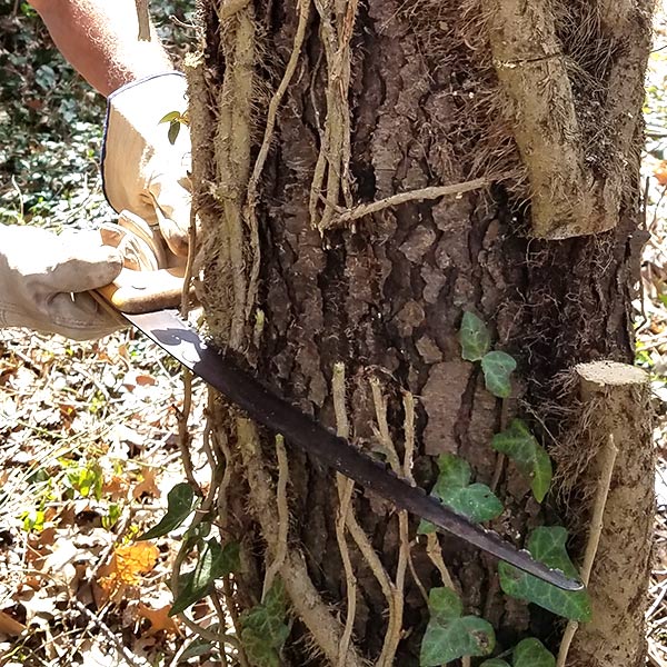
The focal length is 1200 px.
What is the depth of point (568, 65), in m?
0.802
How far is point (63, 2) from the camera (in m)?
1.346
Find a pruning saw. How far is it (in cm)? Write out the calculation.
Location: (292, 422)
Edge pixels: (109, 286), (579, 589)
Size in pixels = sqrt((579 - 109)^2 + (589 - 286)^2) = 559 px
Real size: about 40.2 cm
Distance = focal length * real size / size in pixels = 1200 * 40.2 / 559 = 86.3 cm
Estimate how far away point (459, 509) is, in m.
0.835
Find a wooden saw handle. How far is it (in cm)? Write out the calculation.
Location: (145, 290)
Edge pixels: (102, 296), (182, 285)
Size in pixels = sqrt((182 - 102)^2 + (296 - 285)^2) = 81 px
Real size: about 6.3 cm
Distance = focal length * real size / size in pixels = 1200 * 6.3 / 81 = 93.3 cm
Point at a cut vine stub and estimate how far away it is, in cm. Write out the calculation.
Location: (621, 513)
Edge pixels: (617, 364), (617, 664)
Size in pixels = 664 - 364 = 300 px
Real size: about 21.8 cm
Distance = focal length * real size / size in pixels = 1200 * 21.8 / 300 = 87.2 cm
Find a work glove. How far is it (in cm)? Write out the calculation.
Location: (149, 157)
Edge pixels: (138, 81), (176, 255)
Size in pixels = sqrt((176 - 138)^2 + (255 - 81)^2) = 178 px
Real size: about 17.3 cm
Distance = focal length * real size / size in pixels = 1200 * 17.3 / 178 = 116.6 cm
